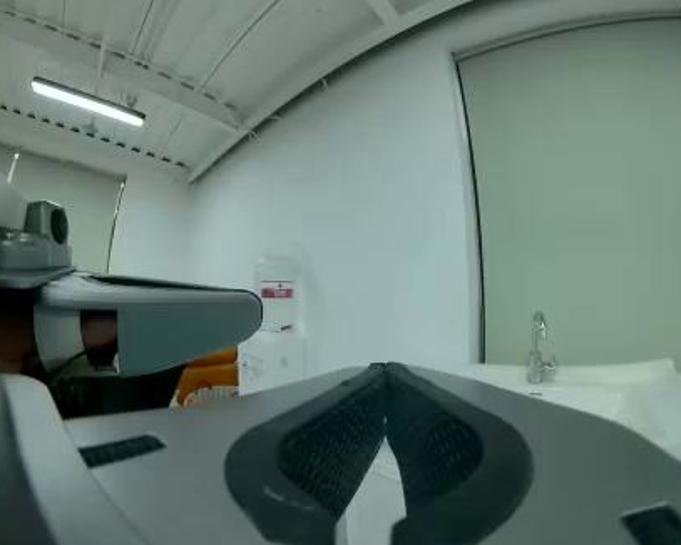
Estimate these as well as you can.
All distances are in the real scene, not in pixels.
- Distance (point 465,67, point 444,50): 182 millimeters
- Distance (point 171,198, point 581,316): 4158 millimeters
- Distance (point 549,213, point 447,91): 745 millimeters
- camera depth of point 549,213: 811 millimeters
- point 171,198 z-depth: 3082 millimeters
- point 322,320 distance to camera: 1439 millimeters
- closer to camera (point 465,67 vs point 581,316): Point 581,316
